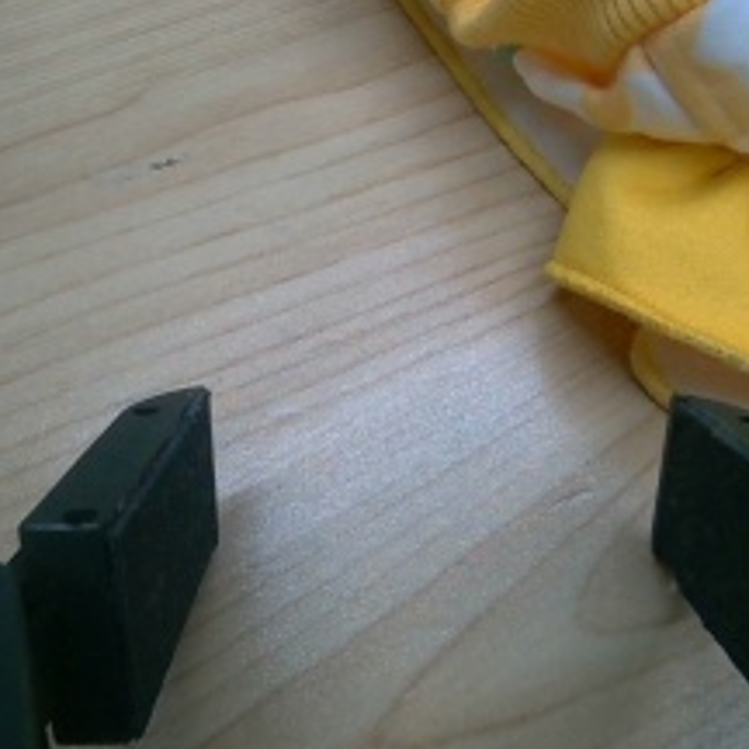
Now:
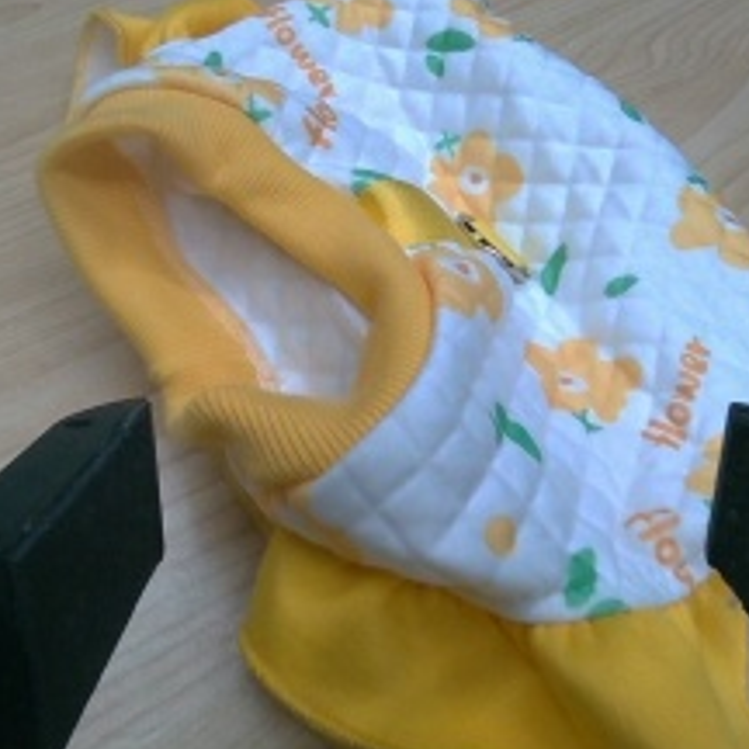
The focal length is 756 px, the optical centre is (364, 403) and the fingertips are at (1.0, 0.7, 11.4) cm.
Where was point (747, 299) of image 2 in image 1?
out of view
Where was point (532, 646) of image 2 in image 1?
out of view
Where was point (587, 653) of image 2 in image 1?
out of view
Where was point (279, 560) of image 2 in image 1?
[604, 173]
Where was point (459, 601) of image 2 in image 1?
out of view
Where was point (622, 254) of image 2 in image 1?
out of view
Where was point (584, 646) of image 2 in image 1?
out of view
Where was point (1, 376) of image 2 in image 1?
[245, 42]
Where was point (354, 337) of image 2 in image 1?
out of view
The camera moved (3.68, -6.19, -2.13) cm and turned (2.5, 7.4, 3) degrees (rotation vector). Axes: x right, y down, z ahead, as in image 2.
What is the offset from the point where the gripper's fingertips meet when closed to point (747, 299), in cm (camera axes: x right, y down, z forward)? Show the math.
Same point in image 1: out of view, so can't triangulate
Depth by eye ≈ 17.8 cm
Right of the camera = (x - centre x) * depth / focal length = (747 - 364) * 17.8 / 756 = 9.0 cm
Down from the camera = (y - centre y) * depth / focal length = (299 - 403) * 17.8 / 756 = -2.4 cm
Offset = (right, down, depth) - fingertips = (9.0, -2.4, 17.8) - (1.0, 0.7, 11.4) = (8.0, -3.1, 6.4) cm
Would the fingertips close on that exact spot? no
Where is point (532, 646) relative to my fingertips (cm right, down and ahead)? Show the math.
Same point in image 1: out of view, so can't triangulate
Depth by eye ≈ 12.9 cm
Right of the camera = (x - centre x) * depth / focal length = (532 - 364) * 12.9 / 756 = 2.9 cm
Down from the camera = (y - centre y) * depth / focal length = (646 - 403) * 12.9 / 756 = 4.1 cm
Offset = (right, down, depth) - fingertips = (2.9, 4.1, 12.9) - (1.0, 0.7, 11.4) = (1.9, 3.4, 1.5) cm
Would the fingertips close on that exact spot? no
